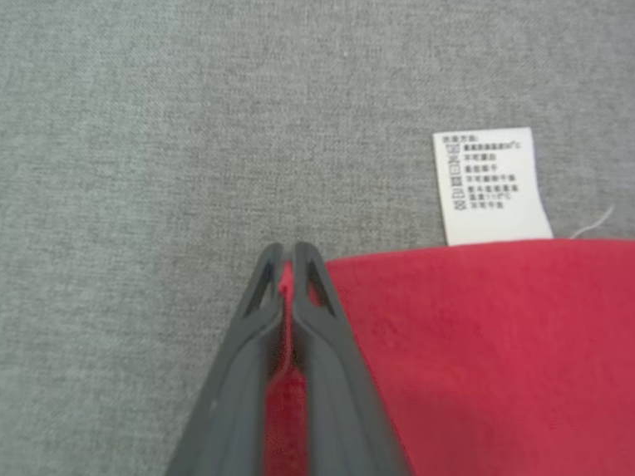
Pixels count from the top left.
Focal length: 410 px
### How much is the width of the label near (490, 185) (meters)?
0.025 m

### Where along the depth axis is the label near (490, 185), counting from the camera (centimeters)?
10.1 cm

